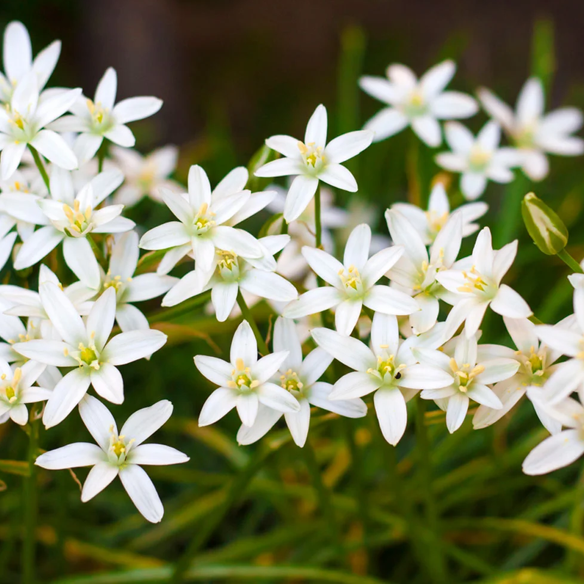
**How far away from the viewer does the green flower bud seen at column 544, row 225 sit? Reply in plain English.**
Depth: 273 mm.

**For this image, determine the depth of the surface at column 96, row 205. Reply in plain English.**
About 290 mm from the camera.

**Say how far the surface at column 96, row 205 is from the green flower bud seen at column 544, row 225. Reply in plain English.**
I'd say 114 mm.

